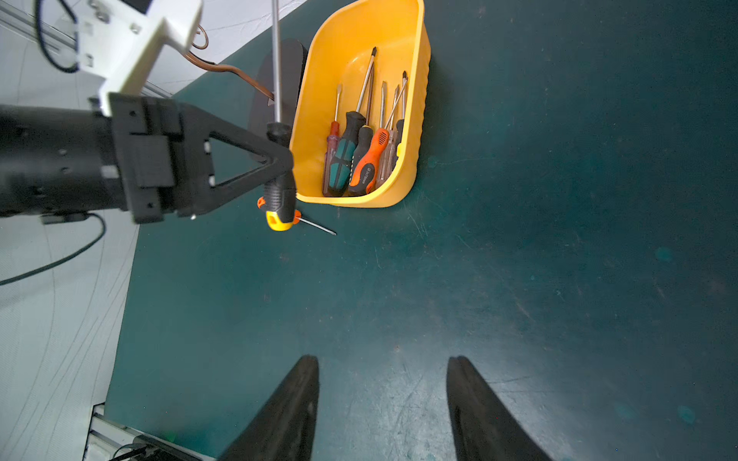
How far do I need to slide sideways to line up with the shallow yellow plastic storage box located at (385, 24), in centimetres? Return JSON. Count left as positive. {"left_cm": -1.6}
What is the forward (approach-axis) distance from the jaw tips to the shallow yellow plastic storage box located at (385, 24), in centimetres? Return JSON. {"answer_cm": 37.2}
